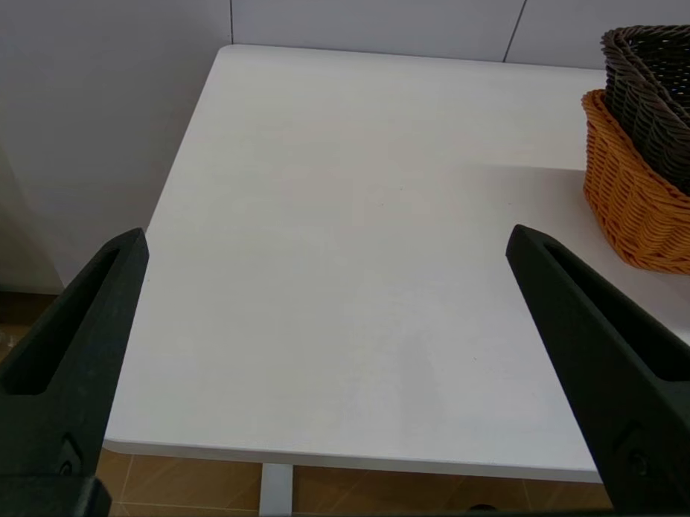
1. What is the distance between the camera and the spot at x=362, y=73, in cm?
64.4
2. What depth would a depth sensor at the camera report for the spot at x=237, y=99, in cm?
56.1
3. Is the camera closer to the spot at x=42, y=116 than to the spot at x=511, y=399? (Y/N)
N
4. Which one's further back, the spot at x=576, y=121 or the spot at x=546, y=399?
spot at x=576, y=121
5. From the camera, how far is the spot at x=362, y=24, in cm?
65.9
